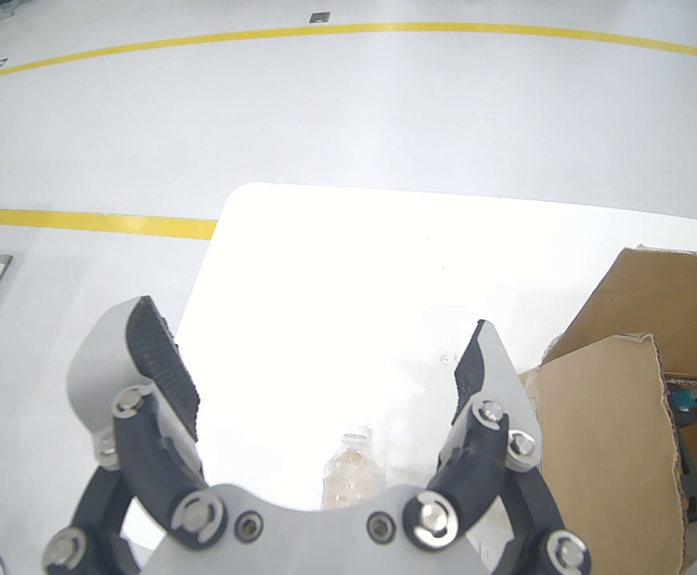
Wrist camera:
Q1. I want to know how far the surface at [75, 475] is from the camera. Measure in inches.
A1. From the lens, the surface at [75, 475] is about 35.4 in away.

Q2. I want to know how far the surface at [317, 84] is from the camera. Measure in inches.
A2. From the lens, the surface at [317, 84] is about 63.7 in away.

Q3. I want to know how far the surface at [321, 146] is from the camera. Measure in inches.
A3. From the lens, the surface at [321, 146] is about 56.6 in away.

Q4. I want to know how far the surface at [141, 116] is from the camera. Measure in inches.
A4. From the lens, the surface at [141, 116] is about 64.2 in away.

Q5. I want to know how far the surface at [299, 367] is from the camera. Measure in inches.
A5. From the lens, the surface at [299, 367] is about 17.0 in away.

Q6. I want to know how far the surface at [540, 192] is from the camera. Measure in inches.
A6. From the lens, the surface at [540, 192] is about 50.5 in away.

